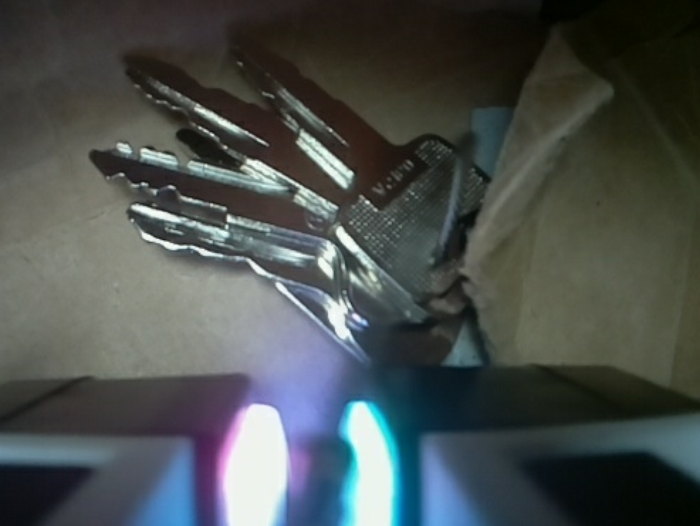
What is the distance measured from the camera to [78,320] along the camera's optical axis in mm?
64

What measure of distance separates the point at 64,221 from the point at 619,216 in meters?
0.09

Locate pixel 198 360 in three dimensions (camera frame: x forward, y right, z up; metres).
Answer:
(0.066, -0.022, -0.014)

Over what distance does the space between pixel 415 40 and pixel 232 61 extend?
33 millimetres

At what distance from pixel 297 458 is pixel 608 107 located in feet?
0.26

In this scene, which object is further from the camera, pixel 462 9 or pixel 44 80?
pixel 462 9

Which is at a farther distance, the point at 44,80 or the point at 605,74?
the point at 605,74

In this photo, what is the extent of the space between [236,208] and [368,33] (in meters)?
0.04

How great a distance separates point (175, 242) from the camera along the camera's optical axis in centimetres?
6.8

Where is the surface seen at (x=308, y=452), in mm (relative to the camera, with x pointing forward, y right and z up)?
(69, -6, -28)

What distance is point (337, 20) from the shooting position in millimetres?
79

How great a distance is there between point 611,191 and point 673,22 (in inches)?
1.17

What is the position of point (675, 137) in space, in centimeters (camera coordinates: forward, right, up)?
(8.3, 5.8, 2.2)

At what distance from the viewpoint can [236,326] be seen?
69 millimetres

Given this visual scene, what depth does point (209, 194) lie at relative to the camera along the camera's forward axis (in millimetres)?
70

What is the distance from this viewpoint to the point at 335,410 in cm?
7.0

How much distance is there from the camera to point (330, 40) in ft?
0.26

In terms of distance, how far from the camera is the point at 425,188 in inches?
2.94

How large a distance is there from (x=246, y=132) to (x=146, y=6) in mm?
24

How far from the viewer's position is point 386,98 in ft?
0.26
